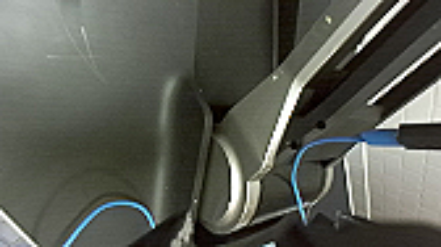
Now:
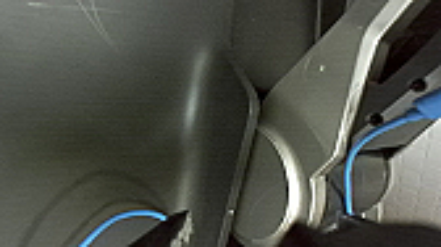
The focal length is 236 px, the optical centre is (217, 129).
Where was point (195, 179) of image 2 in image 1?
[168, 178]
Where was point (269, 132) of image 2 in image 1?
[220, 140]
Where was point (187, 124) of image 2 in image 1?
[161, 136]
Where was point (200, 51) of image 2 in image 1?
[170, 80]
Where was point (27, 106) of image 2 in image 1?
[44, 125]
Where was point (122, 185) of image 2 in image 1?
[110, 181]
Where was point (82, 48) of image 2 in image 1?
[82, 84]
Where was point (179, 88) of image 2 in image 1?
[154, 109]
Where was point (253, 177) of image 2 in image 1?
[211, 175]
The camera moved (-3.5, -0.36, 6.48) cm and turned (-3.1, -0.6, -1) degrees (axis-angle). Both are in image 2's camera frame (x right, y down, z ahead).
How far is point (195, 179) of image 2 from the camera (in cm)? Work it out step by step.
Same point in image 1: (168, 178)
Lens distortion: small
Without the rotation = (168, 178) rotated by (3.1, 0.6, 1) degrees = (170, 164)
Parallax in x = 170 - 195 = -25 px
Pixels from centre = 170 - 217 = -47 px
Depth = (focal length * move right - pixels from centre * move ahead) / parallax = (236 * (-3.5) - (-47) * 6.48) / (-25) = (-826 - (-304.56)) / (-25) = -521.44 / (-25) = 20.9 cm
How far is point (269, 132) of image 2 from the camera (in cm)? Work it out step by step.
Same point in image 1: (220, 140)
Lens distortion: small
Without the rotation = (220, 140) rotated by (3.1, 0.6, 1) degrees = (222, 127)
Parallax in x = 222 - 269 = -47 px
Pixels from centre = 222 - 217 = 5 px
Depth = (focal length * move right - pixels from centre * move ahead) / parallax = (236 * (-3.5) - 5 * 6.48) / (-47) = (-826 - 32.4) / (-47) = -858.4 / (-47) = 18.3 cm
